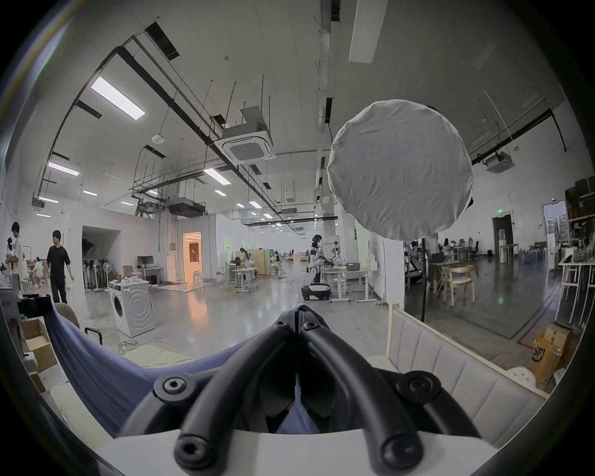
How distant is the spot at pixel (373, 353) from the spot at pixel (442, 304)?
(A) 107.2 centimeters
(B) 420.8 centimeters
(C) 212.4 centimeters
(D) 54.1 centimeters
C
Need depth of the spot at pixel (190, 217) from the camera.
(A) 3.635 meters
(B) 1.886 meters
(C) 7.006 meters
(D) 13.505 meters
C
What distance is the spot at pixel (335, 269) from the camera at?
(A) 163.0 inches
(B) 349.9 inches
A
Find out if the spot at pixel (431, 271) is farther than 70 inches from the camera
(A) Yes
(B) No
A
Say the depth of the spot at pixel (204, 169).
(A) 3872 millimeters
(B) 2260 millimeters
A
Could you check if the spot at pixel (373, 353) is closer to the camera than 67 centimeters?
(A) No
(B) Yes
A
